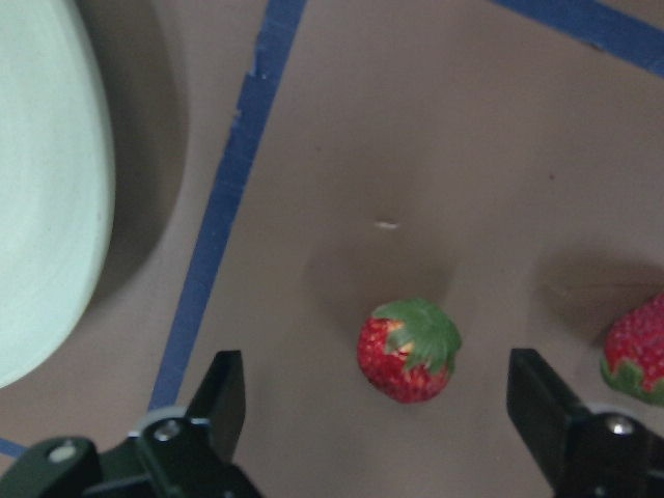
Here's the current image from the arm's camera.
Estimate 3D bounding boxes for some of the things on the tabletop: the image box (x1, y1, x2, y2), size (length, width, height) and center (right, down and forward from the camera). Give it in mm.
- red strawberry: [357, 299, 461, 403]; [27, 26, 27]; [23, 28, 153] mm

